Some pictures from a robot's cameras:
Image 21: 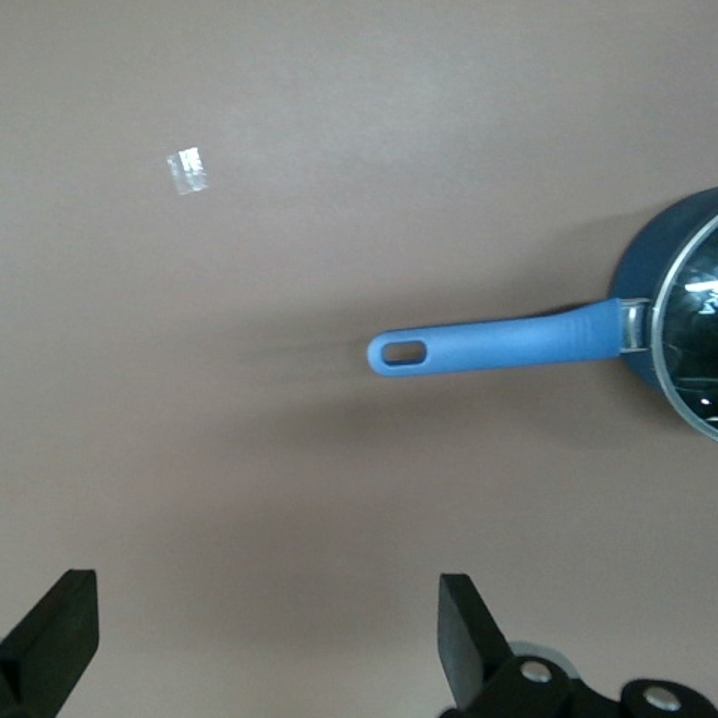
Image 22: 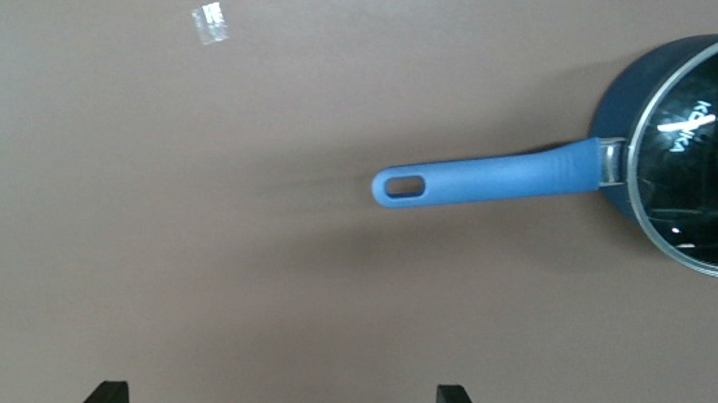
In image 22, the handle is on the right.
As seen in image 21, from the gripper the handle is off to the right.
